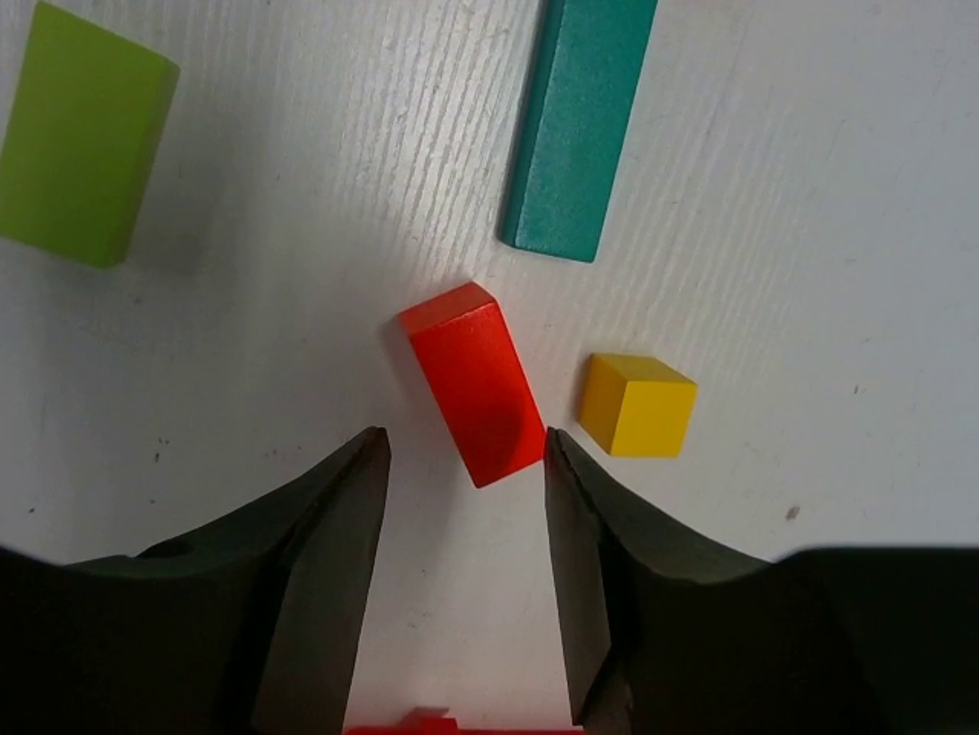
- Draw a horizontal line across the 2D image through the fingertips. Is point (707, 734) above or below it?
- Below.
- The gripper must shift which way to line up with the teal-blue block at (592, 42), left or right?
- Right.
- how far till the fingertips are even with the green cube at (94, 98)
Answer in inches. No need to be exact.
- 2 inches.
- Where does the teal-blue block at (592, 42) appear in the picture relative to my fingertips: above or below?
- Above.
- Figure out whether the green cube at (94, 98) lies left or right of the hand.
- Left.
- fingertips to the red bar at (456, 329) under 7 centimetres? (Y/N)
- Y.
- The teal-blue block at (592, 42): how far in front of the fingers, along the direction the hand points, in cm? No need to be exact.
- 8 centimetres.
